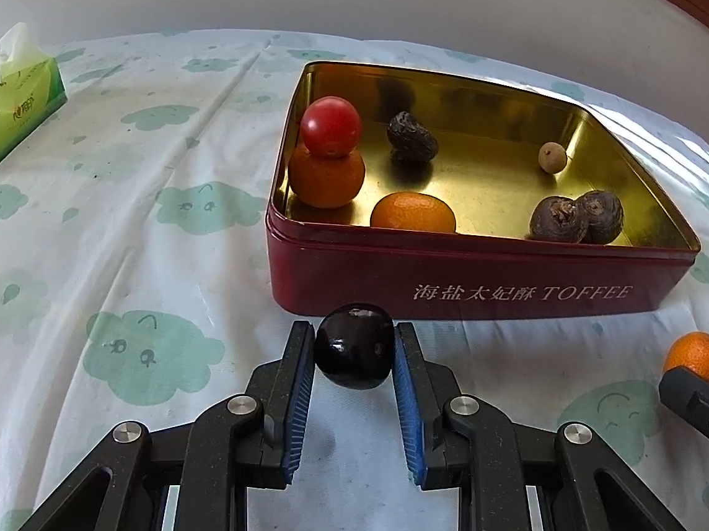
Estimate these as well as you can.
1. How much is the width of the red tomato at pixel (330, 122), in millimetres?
30 mm
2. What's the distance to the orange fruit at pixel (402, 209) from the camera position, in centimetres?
17.0 cm
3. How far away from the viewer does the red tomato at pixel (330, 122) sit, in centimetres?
17.6 cm
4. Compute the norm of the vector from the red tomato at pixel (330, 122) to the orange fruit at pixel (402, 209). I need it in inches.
2.1 in
